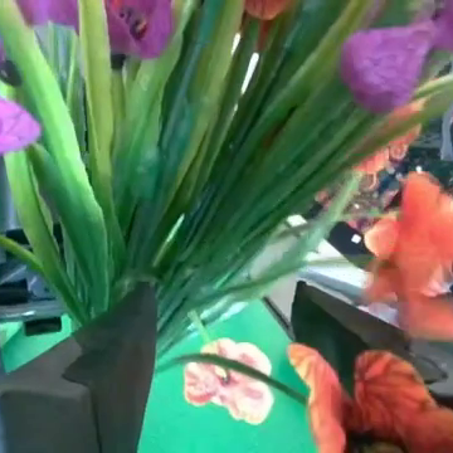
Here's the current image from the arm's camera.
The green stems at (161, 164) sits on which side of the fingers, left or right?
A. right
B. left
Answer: B. left
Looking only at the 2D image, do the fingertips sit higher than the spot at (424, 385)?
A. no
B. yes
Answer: B. yes
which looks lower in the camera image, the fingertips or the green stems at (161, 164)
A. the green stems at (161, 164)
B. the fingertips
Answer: B. the fingertips
